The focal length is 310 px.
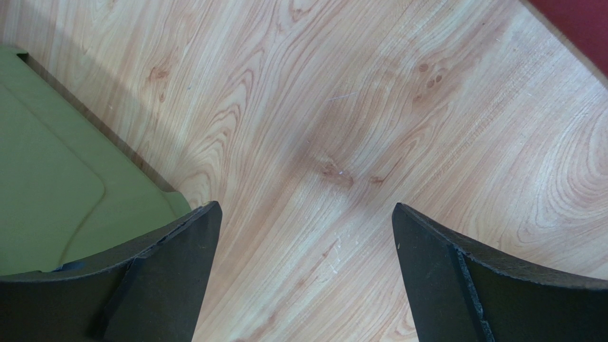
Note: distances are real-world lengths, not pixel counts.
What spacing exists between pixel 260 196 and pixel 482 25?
0.192 m

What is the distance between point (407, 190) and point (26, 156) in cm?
26.7

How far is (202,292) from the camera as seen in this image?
126mm

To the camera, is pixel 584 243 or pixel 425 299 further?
pixel 584 243

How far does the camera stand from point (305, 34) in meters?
0.212

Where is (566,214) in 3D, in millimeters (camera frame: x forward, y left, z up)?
(177, -150, -24)

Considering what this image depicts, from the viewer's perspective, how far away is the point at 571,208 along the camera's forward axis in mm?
175

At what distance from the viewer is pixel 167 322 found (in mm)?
95

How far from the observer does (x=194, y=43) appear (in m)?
0.249

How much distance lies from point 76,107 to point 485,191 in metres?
0.389

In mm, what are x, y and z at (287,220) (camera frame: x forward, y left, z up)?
(253, 17, -38)

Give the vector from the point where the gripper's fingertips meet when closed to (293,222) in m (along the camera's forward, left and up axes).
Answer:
(0.102, 0.011, -0.020)

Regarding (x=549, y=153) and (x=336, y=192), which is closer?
(x=549, y=153)

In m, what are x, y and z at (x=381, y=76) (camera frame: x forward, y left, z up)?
(0.199, -0.047, 0.063)

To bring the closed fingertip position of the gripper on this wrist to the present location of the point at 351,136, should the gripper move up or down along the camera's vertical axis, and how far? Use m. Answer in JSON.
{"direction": "up", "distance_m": 0.046}

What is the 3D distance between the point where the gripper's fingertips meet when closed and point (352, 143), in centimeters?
8.5

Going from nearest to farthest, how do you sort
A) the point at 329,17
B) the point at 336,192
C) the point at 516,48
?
the point at 516,48 → the point at 329,17 → the point at 336,192

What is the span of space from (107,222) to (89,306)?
0.183 metres

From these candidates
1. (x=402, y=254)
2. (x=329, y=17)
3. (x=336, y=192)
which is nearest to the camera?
(x=402, y=254)

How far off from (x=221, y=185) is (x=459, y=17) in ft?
0.703

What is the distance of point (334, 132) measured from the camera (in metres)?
0.220

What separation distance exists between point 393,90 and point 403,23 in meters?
0.040

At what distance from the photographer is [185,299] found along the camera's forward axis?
109 millimetres

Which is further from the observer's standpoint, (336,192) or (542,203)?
(336,192)

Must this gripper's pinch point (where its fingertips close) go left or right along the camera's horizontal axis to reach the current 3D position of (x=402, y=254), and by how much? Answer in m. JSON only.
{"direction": "right", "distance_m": 0.042}

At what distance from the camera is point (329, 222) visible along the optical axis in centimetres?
23.8

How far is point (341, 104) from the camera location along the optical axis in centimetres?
21.3
